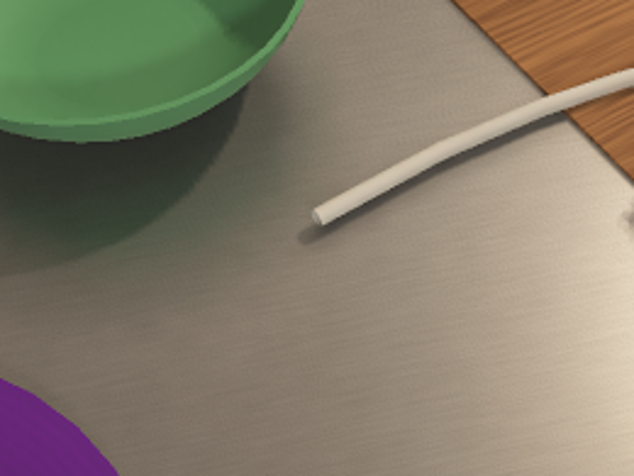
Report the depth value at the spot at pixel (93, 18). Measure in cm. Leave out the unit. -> 57.0
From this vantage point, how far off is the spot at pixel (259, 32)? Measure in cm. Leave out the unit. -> 54.3
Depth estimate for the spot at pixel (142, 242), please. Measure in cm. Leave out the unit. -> 49.9
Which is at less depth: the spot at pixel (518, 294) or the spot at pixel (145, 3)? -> spot at pixel (518, 294)
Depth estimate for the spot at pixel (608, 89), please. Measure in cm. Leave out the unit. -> 52.3
